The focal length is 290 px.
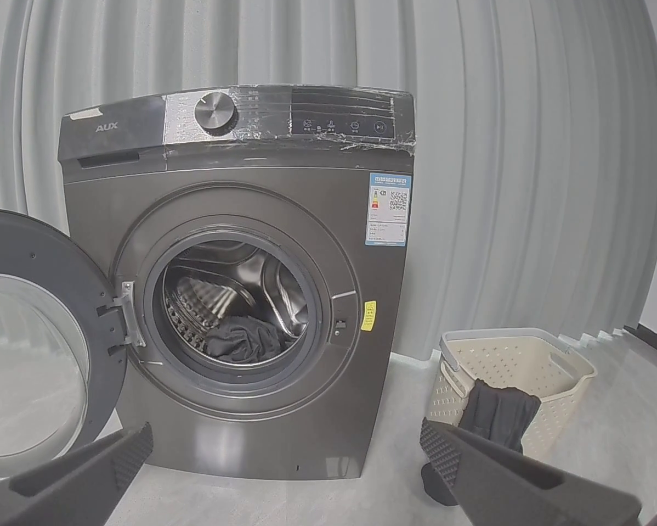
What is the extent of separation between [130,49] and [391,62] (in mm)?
912

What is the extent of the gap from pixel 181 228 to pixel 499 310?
1.285 meters

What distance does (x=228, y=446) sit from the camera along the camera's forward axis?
1.771 feet

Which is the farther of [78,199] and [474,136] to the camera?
[474,136]

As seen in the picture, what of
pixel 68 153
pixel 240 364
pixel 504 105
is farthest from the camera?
pixel 504 105

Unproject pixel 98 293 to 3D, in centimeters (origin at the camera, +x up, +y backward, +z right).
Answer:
(-4.5, -36.3, -36.3)

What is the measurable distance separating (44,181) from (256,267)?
947 millimetres

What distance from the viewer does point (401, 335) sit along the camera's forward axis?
1.186 m

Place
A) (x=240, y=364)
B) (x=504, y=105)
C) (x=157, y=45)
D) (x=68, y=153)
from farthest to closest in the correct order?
1. (x=504, y=105)
2. (x=157, y=45)
3. (x=240, y=364)
4. (x=68, y=153)

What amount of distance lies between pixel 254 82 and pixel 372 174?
0.684m

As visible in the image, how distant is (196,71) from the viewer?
0.782 metres

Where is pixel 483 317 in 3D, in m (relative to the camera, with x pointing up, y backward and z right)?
(-0.228, -1.196, 0.694)

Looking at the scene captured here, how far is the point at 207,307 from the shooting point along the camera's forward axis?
2.129 ft

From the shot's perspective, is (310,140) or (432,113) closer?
(310,140)

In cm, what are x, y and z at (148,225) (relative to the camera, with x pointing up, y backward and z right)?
(6.5, -40.8, -29.1)

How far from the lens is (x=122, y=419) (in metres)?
0.495

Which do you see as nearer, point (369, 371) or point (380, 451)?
point (369, 371)

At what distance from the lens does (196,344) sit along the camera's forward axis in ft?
1.864

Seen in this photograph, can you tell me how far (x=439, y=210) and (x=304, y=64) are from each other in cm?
69.1

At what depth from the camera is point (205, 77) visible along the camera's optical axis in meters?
0.774

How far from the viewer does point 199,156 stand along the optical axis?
38.2 centimetres

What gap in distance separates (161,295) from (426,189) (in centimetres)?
93.9

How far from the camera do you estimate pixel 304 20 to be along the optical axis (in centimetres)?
81.2
